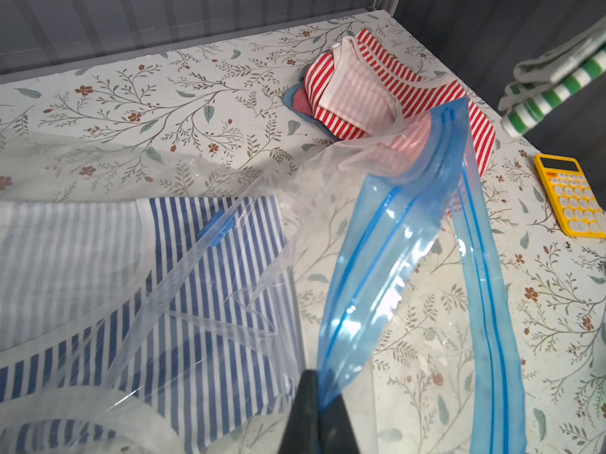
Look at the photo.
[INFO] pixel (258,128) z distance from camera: 397 millimetres
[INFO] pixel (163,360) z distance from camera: 250 millimetres
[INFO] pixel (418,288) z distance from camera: 325 millimetres
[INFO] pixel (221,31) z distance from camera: 509 millimetres
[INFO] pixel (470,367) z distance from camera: 292 millimetres
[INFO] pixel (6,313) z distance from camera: 247 millimetres
